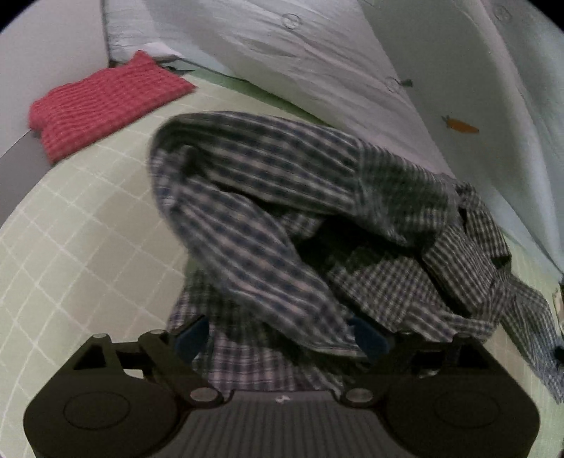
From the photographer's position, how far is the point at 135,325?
0.178 meters

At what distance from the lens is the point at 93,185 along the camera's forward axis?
226 millimetres

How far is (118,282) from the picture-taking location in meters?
0.190

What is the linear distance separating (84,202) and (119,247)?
78 millimetres

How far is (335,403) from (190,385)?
0.039 metres

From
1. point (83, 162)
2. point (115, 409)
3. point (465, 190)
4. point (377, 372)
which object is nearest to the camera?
point (115, 409)

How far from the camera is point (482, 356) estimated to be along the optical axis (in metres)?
0.071

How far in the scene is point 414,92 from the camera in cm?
32.5

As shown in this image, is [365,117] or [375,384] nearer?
[375,384]

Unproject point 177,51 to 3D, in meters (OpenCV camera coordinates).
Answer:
(-0.204, -0.374, 0.349)

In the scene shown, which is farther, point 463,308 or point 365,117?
point 365,117

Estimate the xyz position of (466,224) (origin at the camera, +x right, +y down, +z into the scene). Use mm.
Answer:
(258, -45, 319)

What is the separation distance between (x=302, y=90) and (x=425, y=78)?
0.195m

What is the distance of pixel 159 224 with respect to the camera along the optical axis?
0.745 ft

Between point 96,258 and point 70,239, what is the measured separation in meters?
0.042

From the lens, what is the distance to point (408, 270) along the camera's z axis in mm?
260

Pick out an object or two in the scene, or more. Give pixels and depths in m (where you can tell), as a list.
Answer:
- folded red checked garment (102, 102): 0.269 m
- pale green checked sheet (71, 246): 0.189 m
- grey wall (42, 60)
- crumpled dark-and-white checked shirt (282, 218)

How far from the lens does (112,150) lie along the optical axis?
25.6 cm
